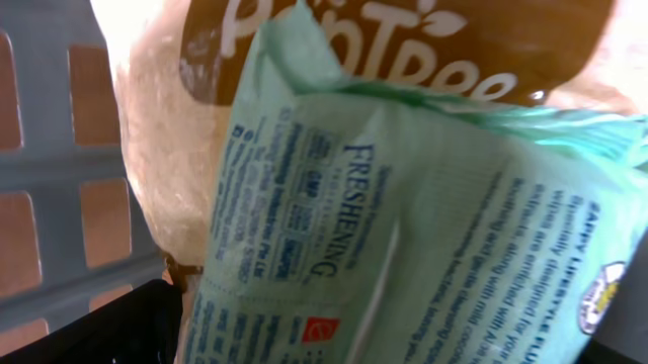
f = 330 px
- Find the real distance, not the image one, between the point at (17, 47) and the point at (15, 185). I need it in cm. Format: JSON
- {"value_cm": 3.1}
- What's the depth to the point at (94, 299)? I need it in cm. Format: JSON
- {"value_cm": 9.8}
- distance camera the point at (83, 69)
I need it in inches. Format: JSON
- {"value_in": 3.2}
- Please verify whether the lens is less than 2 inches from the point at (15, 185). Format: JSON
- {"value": false}
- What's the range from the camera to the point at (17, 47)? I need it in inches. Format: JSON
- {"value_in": 2.8}
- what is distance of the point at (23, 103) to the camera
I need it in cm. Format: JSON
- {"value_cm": 7.4}
